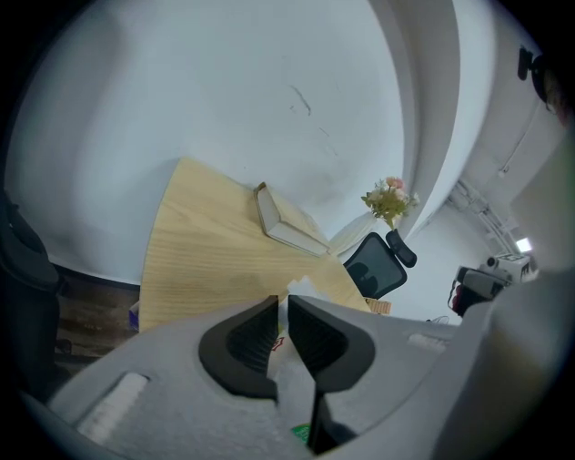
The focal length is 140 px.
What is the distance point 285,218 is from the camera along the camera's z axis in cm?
26.4

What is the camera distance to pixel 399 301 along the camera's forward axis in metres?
2.160

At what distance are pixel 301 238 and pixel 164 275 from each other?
25.5 cm

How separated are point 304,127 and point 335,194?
30.3 centimetres

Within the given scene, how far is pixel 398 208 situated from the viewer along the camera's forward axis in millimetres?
366

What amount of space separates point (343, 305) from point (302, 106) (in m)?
0.484

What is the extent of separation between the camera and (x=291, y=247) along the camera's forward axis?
312mm

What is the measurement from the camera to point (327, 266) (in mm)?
401

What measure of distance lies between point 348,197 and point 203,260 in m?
0.606

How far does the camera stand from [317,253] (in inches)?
15.15

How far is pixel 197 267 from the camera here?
0.403 ft

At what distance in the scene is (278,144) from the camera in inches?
11.73

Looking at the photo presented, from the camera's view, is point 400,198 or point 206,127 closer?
point 206,127

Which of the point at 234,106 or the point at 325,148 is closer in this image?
the point at 234,106

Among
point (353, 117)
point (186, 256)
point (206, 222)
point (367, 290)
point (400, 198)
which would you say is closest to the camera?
point (186, 256)

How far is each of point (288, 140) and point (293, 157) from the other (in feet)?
0.157

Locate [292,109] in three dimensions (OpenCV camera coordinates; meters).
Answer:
(0.012, -0.268, 0.247)

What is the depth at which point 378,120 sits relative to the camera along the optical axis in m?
0.334

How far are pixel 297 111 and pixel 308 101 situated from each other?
0.125 feet

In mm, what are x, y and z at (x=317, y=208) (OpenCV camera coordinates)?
(120, -89, 544)

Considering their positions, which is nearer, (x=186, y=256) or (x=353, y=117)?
(x=186, y=256)

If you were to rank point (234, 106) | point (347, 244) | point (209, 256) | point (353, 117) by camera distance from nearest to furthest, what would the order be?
1. point (209, 256)
2. point (234, 106)
3. point (353, 117)
4. point (347, 244)

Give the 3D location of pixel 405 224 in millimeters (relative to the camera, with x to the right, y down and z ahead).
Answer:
(1499, -66, 1435)
